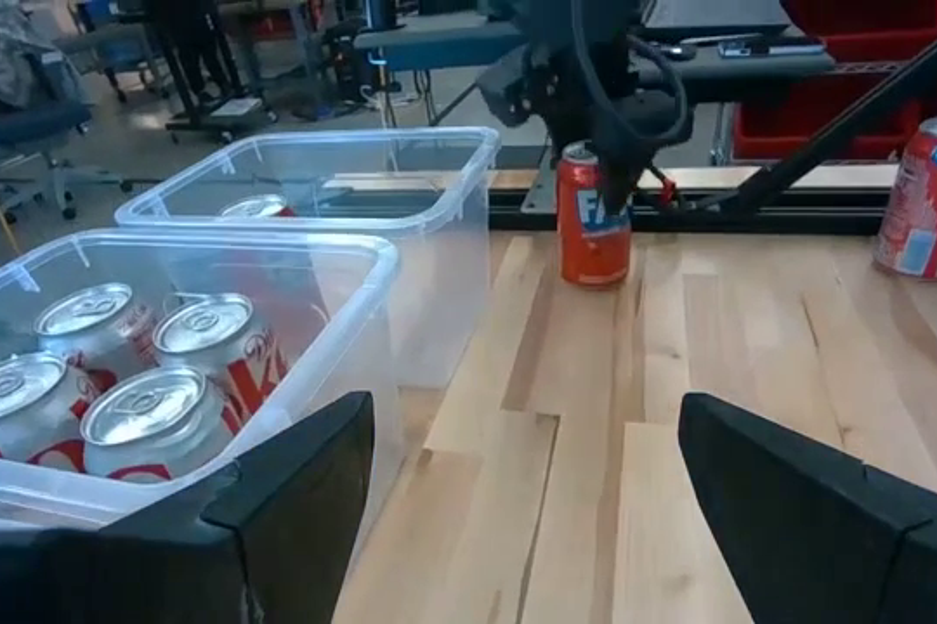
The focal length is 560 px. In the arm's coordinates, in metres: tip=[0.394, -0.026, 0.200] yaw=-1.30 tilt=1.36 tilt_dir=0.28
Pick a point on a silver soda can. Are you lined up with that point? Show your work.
Silver soda can: at (13, 409)
Spot straight below the gripper: below the picture
Error right in the picture ≈ -0.240 m
Error up in the picture ≈ 0.119 m
Picture right, in the arm's axes = (cos(yaw), sin(yaw)) = (cos(-1.30), sin(-1.30)) = (0.267, -0.964)
Picture up, in the arm's axes = (-sin(yaw), cos(yaw)) = (0.964, 0.267)
Move = error right × picture right + error up × picture up = -0.240 × (0.267, -0.964) + 0.119 × (0.964, 0.267) = (0.051, 0.263) m
Goal = tip + move = (0.394, -0.026) + (0.051, 0.263) = (0.445, 0.237) m
Distance to move = √(0.051² + 0.263²) = 0.268 m
Lined up (within 0.02 m)? 0.268 ≥ 0.02, so no
